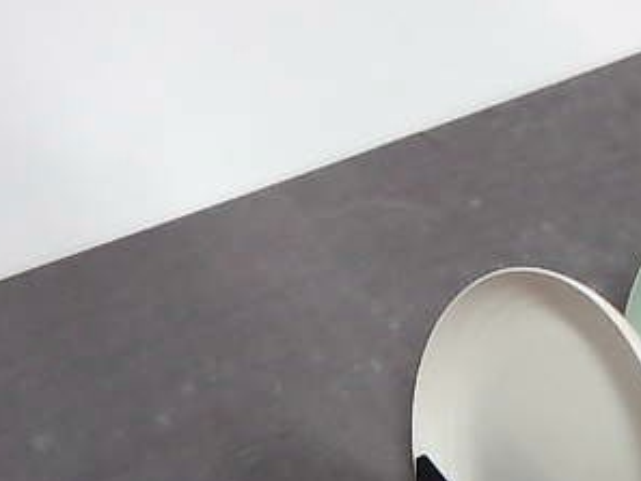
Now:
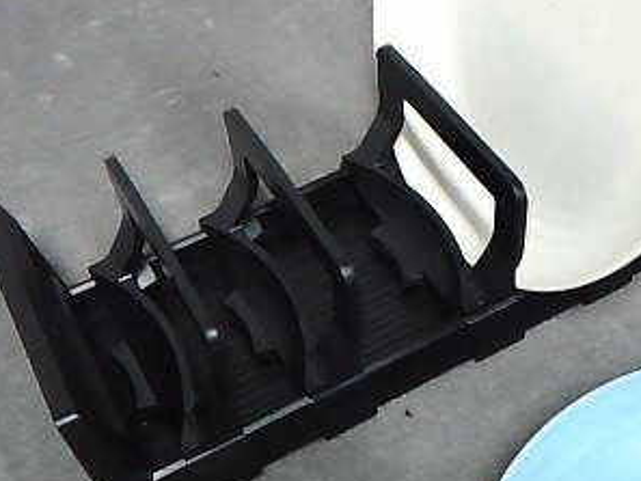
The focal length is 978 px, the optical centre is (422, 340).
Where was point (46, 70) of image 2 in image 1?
[151, 430]
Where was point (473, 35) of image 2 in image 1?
[488, 448]
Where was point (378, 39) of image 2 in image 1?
[417, 448]
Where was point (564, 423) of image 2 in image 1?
out of view
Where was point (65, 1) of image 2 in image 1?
[164, 366]
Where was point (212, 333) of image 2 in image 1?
out of view
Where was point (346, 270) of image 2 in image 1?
out of view
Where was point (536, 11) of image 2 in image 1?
[534, 442]
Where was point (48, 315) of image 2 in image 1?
out of view
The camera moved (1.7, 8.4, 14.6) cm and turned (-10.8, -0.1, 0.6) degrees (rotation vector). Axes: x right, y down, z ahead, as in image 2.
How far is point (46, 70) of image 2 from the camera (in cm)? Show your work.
Same point in image 1: (151, 430)
Lens distortion: small
Corrected for the turn = (151, 430) rotated by (10.8, 0.1, -0.6) degrees = (153, 248)
Disparity in y = 248 - 70 = 178 px
Pixels from centre = 248 - 340 = -92 px
Depth = (focal length × move down - pixels from centre × move ahead) / disparity = (978 × 8.4 - (-92) × 14.6) / 178 = (8215.2 - (-1343.2)) / 178 = 9558.4 / 178 = 53.7 cm
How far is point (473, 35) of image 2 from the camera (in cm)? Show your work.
Same point in image 1: (488, 448)
Lens distortion: small
Corrected for the turn = (488, 448) rotated by (10.8, 0.1, -0.6) degrees = (490, 262)
Disparity in y = 262 - 35 = 227 px
Pixels from centre = 262 - 340 = -78 px
Depth = (focal length × move down - pixels from centre × move ahead) / disparity = (978 × 8.4 - (-78) × 14.6) / 227 = (8215.2 - (-1138.8)) / 227 = 9354 / 227 = 41.2 cm
